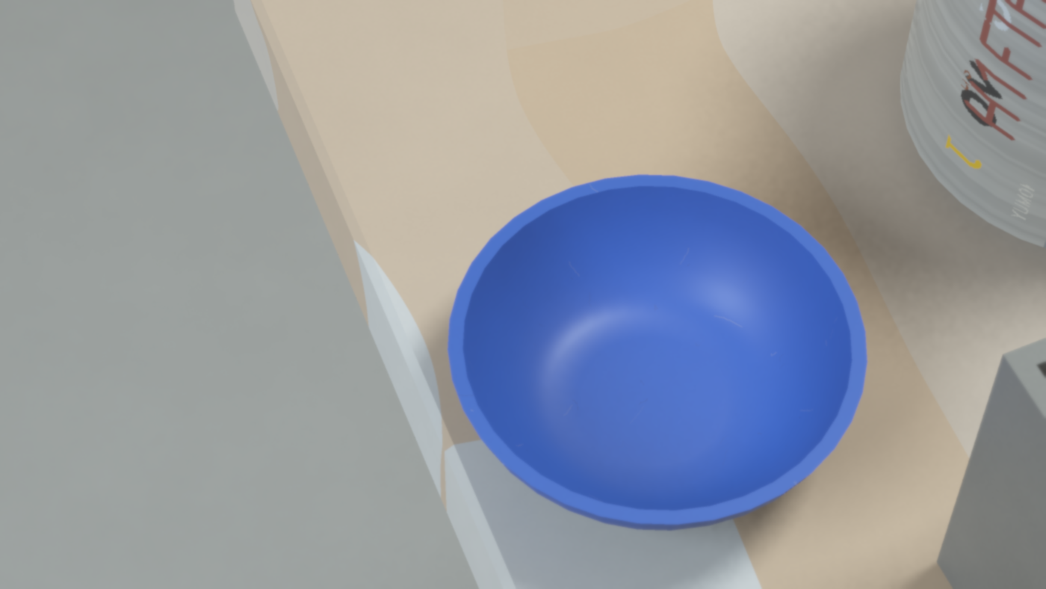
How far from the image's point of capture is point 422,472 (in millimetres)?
1322

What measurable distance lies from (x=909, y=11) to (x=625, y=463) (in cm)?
14.3

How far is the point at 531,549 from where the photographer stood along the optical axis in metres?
0.460

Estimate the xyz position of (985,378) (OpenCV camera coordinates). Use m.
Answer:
(0.097, 0.018, 0.483)

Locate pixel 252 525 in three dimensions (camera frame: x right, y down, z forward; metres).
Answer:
(-0.152, 0.130, 1.302)

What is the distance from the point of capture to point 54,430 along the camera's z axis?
133.7 cm

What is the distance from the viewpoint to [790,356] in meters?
0.474

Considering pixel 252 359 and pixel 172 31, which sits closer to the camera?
pixel 252 359

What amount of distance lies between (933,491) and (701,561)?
5.0cm

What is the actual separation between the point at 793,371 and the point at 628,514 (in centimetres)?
5.8

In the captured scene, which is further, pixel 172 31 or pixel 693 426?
pixel 172 31

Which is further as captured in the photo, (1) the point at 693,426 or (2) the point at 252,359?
(2) the point at 252,359

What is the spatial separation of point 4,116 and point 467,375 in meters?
1.074

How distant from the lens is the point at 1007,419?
404mm

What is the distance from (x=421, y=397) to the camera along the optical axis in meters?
0.482

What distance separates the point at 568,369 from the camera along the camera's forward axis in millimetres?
479

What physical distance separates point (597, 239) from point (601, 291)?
0.011 metres

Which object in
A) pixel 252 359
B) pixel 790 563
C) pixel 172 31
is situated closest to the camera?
pixel 790 563

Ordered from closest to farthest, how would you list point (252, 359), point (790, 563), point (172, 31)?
1. point (790, 563)
2. point (252, 359)
3. point (172, 31)

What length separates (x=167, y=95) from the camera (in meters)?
1.480

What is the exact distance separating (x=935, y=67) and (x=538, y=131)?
0.090 m

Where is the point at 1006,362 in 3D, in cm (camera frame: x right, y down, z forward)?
(8.3, 1.2, 39.6)

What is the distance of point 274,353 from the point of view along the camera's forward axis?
1.368 metres
